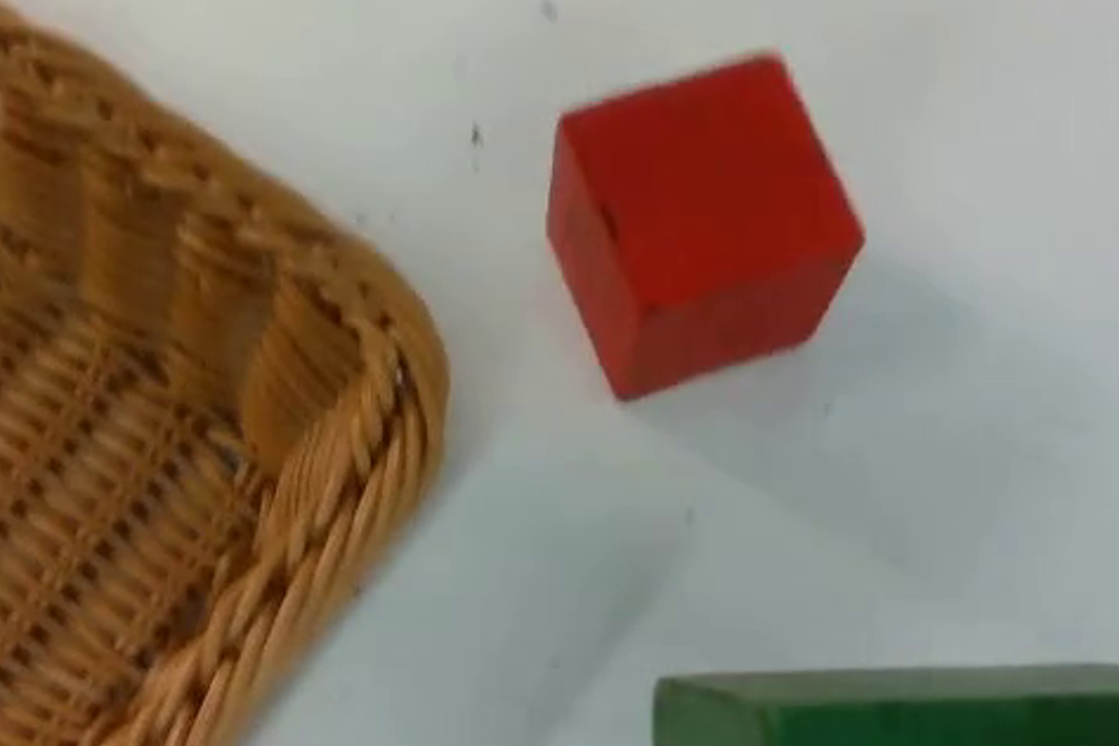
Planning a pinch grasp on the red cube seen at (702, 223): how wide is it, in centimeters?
Maybe 6 cm.

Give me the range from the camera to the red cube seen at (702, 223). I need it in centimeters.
I'd say 29 cm.

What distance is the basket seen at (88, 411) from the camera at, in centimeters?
Somewhere near 32 cm.

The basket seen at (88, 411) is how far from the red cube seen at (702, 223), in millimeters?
Looks like 138 mm.

